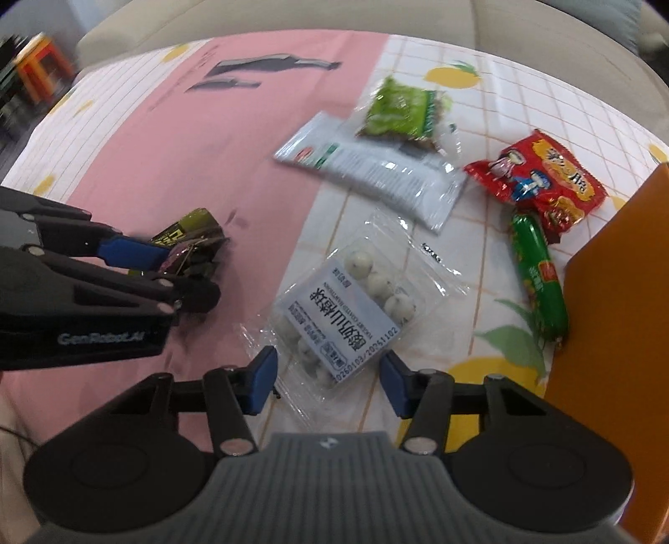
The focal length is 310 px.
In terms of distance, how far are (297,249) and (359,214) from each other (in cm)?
4.7

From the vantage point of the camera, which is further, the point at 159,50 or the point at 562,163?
the point at 159,50

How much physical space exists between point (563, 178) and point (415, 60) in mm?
218

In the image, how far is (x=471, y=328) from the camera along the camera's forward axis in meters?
0.167

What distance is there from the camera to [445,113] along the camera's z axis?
0.204 metres

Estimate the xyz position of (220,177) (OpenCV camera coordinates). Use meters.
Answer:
(-0.087, -0.084, 0.229)

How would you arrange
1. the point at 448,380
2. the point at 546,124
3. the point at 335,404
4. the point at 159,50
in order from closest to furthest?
the point at 448,380 → the point at 335,404 → the point at 546,124 → the point at 159,50

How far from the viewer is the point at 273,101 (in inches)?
10.37

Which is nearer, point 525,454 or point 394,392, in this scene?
point 525,454

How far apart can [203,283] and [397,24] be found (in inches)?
17.56

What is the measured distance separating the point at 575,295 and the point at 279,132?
25.4 cm

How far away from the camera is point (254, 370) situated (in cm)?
10.4

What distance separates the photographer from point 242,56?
1.046 ft

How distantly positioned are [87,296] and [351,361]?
107 millimetres

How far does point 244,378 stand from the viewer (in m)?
0.099

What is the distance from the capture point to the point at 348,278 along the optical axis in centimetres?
14.6

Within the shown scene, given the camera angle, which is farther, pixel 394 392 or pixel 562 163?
pixel 562 163

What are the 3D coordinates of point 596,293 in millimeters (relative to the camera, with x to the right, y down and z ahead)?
(146, 5, 125)

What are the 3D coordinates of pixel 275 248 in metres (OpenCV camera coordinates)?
(-0.035, -0.023, 0.199)

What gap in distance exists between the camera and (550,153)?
0.185 metres

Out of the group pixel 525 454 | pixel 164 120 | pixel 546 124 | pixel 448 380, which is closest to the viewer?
pixel 525 454

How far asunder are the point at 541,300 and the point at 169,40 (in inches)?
27.79

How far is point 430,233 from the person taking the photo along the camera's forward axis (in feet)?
0.633
